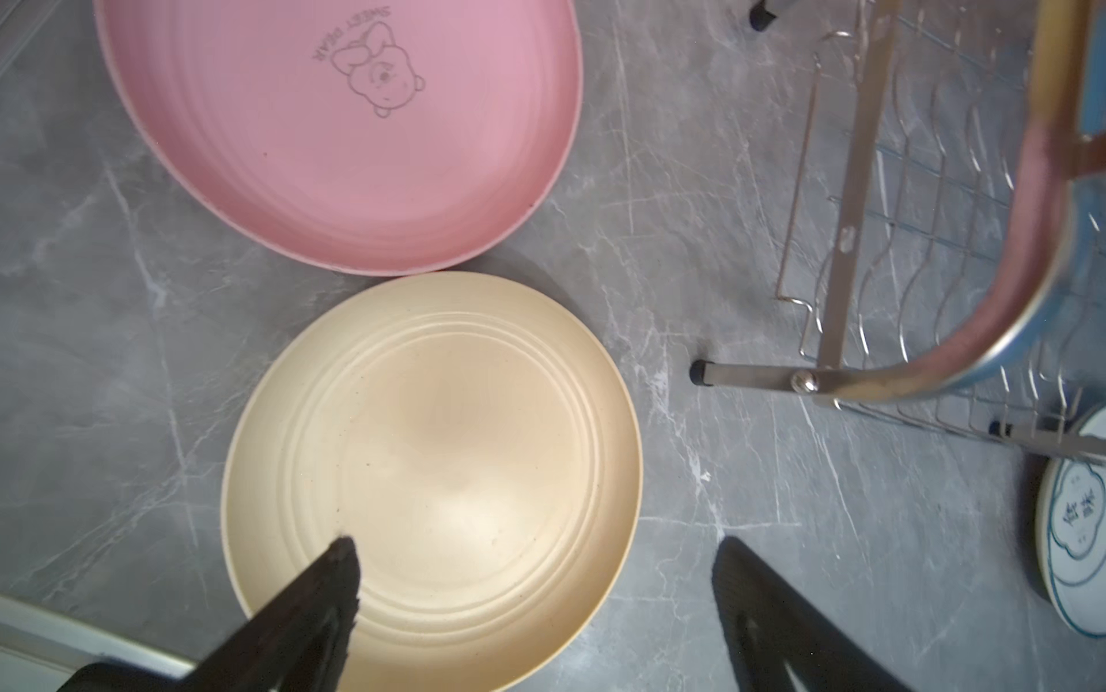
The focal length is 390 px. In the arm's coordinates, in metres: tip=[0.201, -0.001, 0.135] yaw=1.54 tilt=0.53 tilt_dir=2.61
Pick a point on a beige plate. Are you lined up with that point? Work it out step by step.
Beige plate: pixel (431, 420)
Going straight down, the gripper lands at: (473, 436)
Gap right in the image ≈ -0.022 m
Gap up in the image ≈ 0.010 m
Image right, in the arm's axes = (cos(yaw), sin(yaw)) = (cos(1.54), sin(1.54)) = (0.031, 1.000)
Image up, in the arm's axes = (-sin(yaw), cos(yaw)) = (-1.000, 0.031)
Move = gap right × image right + gap up × image up = -0.022 × (0.031, 1.000) + 0.010 × (-1.000, 0.031) = (-0.011, -0.022) m
New position = tip + move = (0.201, -0.001) + (-0.011, -0.022) = (0.190, -0.023) m
Distance to move = √((-0.011)² + (-0.022)²) = 0.025 m
Lined up (within 0.02 m)? 0.025 ≥ 0.02, so no
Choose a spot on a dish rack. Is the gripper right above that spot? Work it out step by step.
Dish rack: pixel (856, 252)
Going straight down, the gripper lands at: (473, 436)
Gap right in the image ≈ 0.167 m
Gap up in the image ≈ 0.088 m
Image right, in the arm's axes = (cos(yaw), sin(yaw)) = (cos(1.54), sin(1.54)) = (0.031, 1.000)
Image up, in the arm's axes = (-sin(yaw), cos(yaw)) = (-1.000, 0.031)
Move = gap right × image right + gap up × image up = 0.167 × (0.031, 1.000) + 0.088 × (-1.000, 0.031) = (-0.083, 0.170) m
New position = tip + move = (0.201, -0.001) + (-0.083, 0.170) = (0.118, 0.169) m
Distance to move = √((-0.083)² + 0.170²) = 0.189 m
Lined up (within 0.02 m)? 0.189 ≥ 0.02, so no
